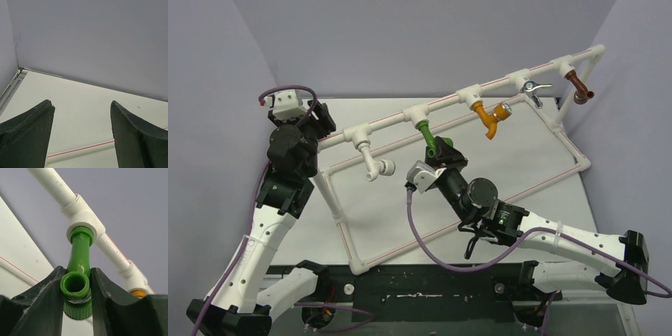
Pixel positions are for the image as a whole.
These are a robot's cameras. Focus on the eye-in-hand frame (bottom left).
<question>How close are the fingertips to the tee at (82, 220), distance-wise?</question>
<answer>0.059 metres, roughly.</answer>
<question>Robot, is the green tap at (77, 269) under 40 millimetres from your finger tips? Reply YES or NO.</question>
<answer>YES.</answer>
